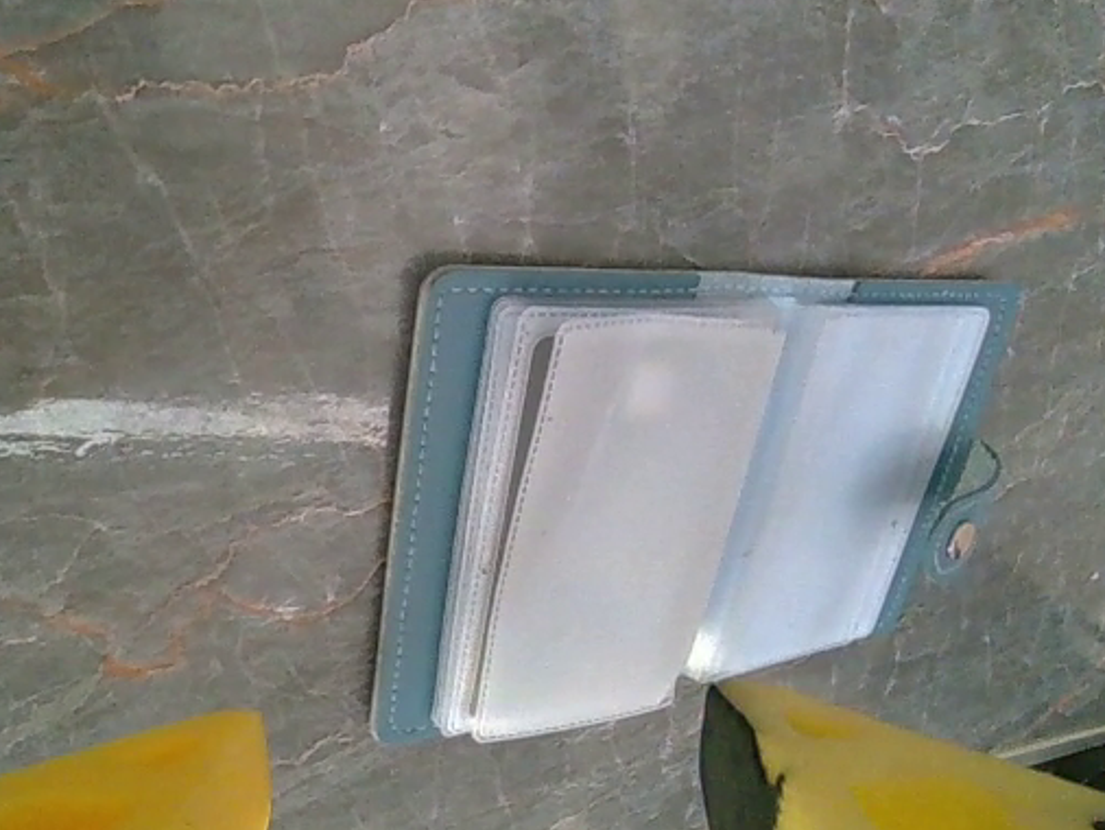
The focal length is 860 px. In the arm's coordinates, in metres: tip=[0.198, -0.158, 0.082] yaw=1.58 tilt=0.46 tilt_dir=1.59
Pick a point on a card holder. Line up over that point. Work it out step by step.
Card holder: at (702, 496)
Spot straight below the gripper: (302, 449)
Error right in the image: about 0.077 m
Error up in the image: about -0.023 m
Image right, in the arm's axes = (cos(yaw), sin(yaw)) = (cos(1.58), sin(1.58)) = (-0.009, 1.000)
Image up, in the arm's axes = (-sin(yaw), cos(yaw)) = (-1.000, -0.009)
Move = error right * image right + error up * image up = 0.077 * (-0.009, 1.000) + (-0.023) * (-1.000, -0.009) = (0.022, 0.077) m
Goal = tip + move = (0.198, -0.158) + (0.022, 0.077) = (0.220, -0.081) m
Length of the move = sqrt(0.022^2 + 0.077^2) = 0.080 m
Lined up to begin with (within 0.02 m)? 0.080 >= 0.02, so no
